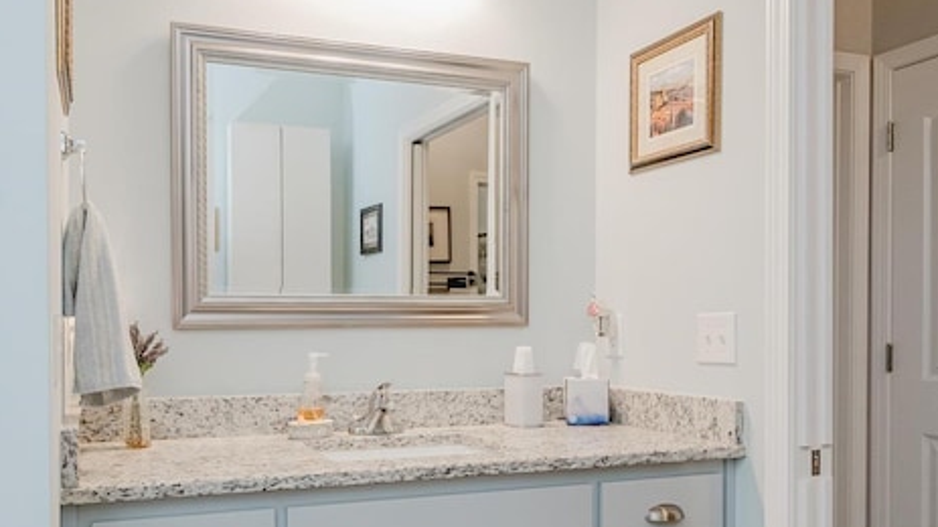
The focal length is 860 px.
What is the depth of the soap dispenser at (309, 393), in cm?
215.2
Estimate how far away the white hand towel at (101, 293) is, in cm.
167.1
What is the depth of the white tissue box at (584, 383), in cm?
231.8
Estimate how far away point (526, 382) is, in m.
2.307
